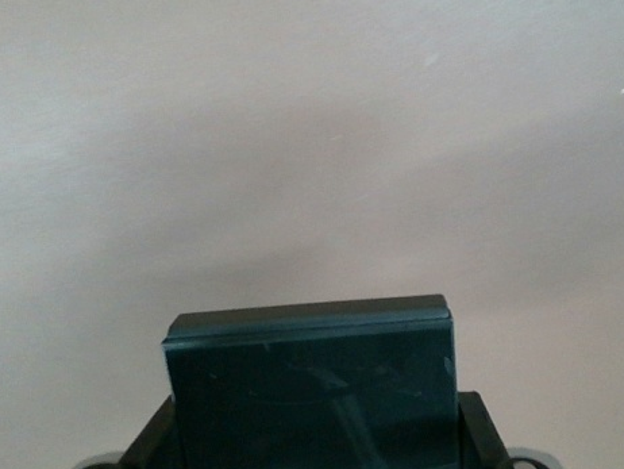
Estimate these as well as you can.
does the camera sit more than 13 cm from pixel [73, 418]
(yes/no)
yes

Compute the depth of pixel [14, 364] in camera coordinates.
approximately 30.0 cm

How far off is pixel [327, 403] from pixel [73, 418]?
approximately 23.1 cm

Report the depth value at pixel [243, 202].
approximately 26.5 cm

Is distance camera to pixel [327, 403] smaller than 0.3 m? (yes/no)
yes

